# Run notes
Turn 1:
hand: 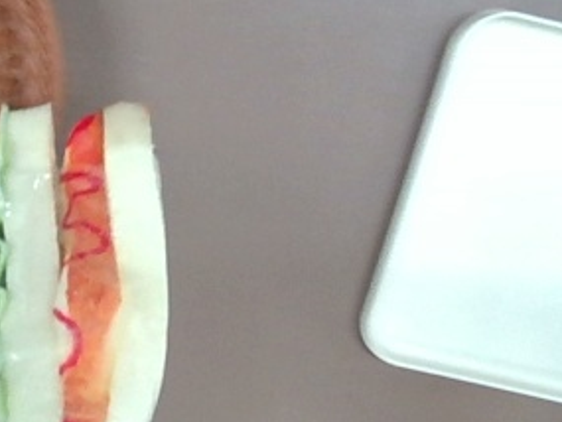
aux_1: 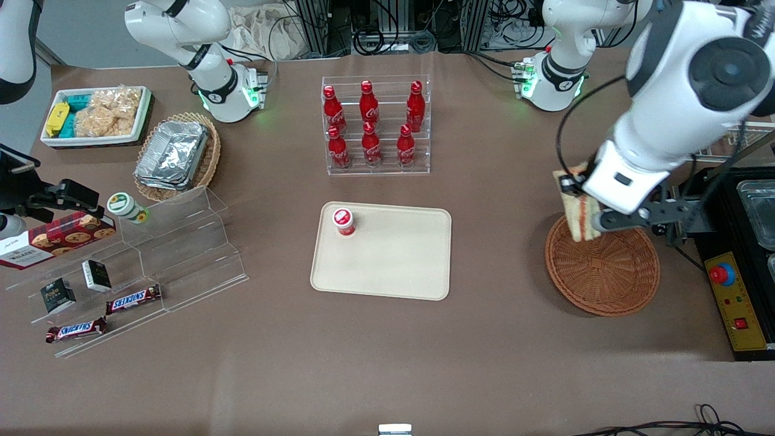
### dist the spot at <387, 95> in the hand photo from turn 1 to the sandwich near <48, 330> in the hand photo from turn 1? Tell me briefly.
About 44.7 centimeters apart.

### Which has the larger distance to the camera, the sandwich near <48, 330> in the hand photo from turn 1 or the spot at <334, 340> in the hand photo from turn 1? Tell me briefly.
The spot at <334, 340> in the hand photo from turn 1.

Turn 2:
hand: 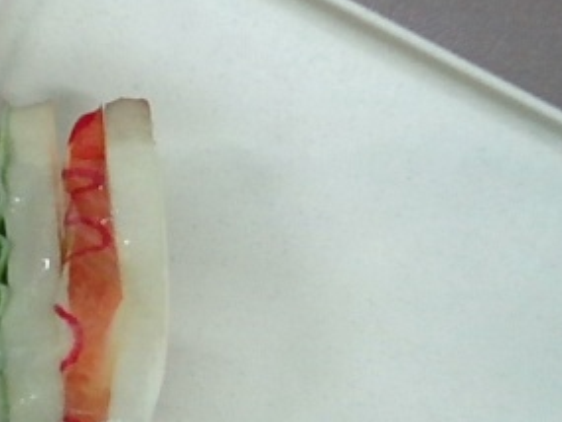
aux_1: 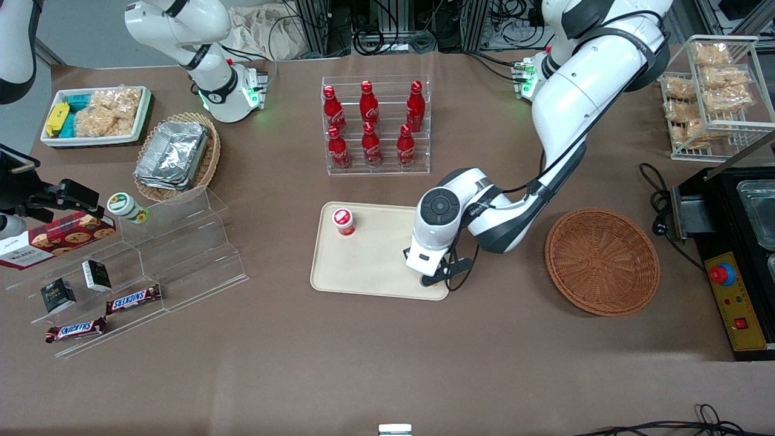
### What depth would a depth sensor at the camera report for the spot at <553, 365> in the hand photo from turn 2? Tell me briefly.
Looks like 26.4 centimeters.

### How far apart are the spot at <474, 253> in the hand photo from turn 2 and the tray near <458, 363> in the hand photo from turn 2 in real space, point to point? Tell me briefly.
Somewhere around 3.7 centimeters.

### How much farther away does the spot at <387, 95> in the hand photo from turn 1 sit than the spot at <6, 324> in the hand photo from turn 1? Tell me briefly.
Approximately 42.1 centimeters.

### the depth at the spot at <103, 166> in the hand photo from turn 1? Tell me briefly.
It's about 15.5 centimeters away.

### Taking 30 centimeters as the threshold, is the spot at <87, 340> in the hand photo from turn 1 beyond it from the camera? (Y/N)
N

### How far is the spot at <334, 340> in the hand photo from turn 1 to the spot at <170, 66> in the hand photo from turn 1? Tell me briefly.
Approximately 24.1 centimeters.

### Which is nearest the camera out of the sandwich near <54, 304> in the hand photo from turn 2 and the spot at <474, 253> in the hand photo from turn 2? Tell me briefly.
The sandwich near <54, 304> in the hand photo from turn 2 is closer.

